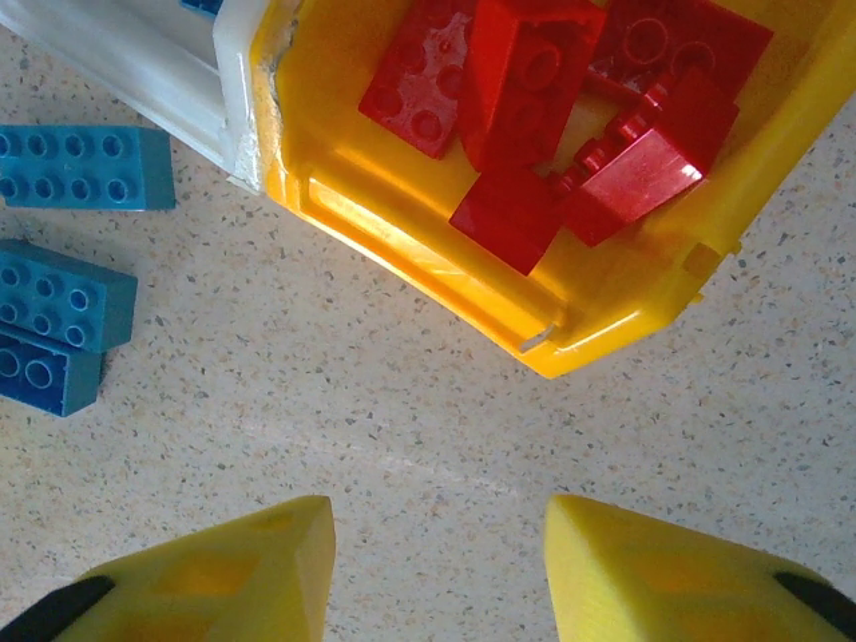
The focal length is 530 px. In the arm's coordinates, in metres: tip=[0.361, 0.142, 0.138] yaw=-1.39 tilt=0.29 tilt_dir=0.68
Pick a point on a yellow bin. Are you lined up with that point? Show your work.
Yellow bin: at (403, 234)
Where the gripper would land: (479, 347)
Offset right in the picture ~ -0.022 m
Offset up in the picture ~ 0.048 m
Picture right, in the arm's axes = (cos(yaw), sin(yaw)) = (cos(-1.39), sin(-1.39)) = (0.180, -0.984)
Picture up, in the arm's axes = (-sin(yaw), cos(yaw)) = (0.984, 0.180)
Move = offset right * picture right + offset up * picture up = -0.022 * (0.180, -0.984) + 0.048 * (0.984, 0.180) = (0.043, 0.030) m
Target = tip + move = (0.361, 0.142) + (0.043, 0.030) = (0.404, 0.172) m
Distance to move = sqrt(0.043**2 + 0.030**2) = 0.052 m
Lined up (within 0.02 m)? 0.052 >= 0.02, so no
